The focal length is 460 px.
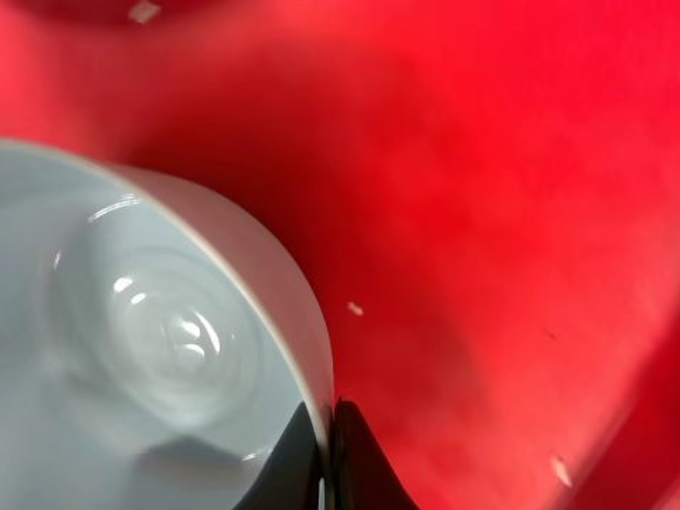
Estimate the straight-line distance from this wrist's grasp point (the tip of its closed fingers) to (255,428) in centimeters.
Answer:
4.4

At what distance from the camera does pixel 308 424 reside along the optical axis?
7.9 cm

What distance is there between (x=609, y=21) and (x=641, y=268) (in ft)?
0.166

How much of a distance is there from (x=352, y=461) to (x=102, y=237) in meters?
0.092

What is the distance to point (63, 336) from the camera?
0.436ft

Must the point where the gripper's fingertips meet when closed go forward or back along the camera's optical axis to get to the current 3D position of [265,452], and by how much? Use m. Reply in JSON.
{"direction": "forward", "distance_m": 0.036}

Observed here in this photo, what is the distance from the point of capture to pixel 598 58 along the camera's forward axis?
0.300 feet

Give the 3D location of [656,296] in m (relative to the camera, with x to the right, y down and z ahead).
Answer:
(0.069, 0.009, 0.101)

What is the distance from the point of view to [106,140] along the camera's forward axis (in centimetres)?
12.0

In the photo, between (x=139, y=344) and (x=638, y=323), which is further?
(x=139, y=344)

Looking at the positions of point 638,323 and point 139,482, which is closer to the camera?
point 638,323

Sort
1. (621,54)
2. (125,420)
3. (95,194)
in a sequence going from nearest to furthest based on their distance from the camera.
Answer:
1. (621,54)
2. (95,194)
3. (125,420)

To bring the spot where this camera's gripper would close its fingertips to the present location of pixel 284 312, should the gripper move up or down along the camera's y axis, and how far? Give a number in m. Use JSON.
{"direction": "up", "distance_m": 0.023}

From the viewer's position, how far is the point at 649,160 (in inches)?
3.71

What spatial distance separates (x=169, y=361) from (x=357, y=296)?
0.059 m

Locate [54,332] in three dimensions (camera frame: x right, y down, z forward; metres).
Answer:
(-0.084, 0.023, 0.132)

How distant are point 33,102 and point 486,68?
4.61 inches

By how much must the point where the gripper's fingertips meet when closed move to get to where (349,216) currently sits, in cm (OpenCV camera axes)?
(0.5, -4.4, 1.6)

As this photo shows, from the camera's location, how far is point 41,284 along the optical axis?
126 mm

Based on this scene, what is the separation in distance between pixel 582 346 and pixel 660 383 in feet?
0.058

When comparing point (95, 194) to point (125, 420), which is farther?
point (125, 420)

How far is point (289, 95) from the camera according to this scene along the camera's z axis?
0.106 metres

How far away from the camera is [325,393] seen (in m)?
0.095

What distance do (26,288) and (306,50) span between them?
3.91 inches

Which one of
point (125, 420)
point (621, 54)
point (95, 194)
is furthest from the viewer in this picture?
point (125, 420)

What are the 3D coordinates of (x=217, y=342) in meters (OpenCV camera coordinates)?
(-0.033, 0.024, 0.124)

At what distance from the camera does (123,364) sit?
0.439 ft
